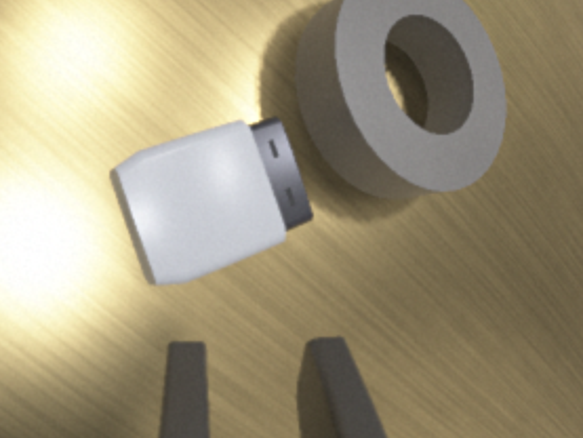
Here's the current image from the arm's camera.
### Please identify which of point [541, 340] and the plug at [209, 198] is nearest the camera.
the plug at [209, 198]

### Please identify which of point [41, 171] and point [430, 392] is nearest the camera.
point [41, 171]

### Please identify which of point [550, 226] and point [247, 156] is nearest the camera.
point [247, 156]

### Please identify which of point [438, 152] and point [508, 26] is nearest the camera.
point [438, 152]

### How long would a straight line from point [430, 392] to the plug at [209, 198] be, in inches? Roughly is fine.
around 4 inches

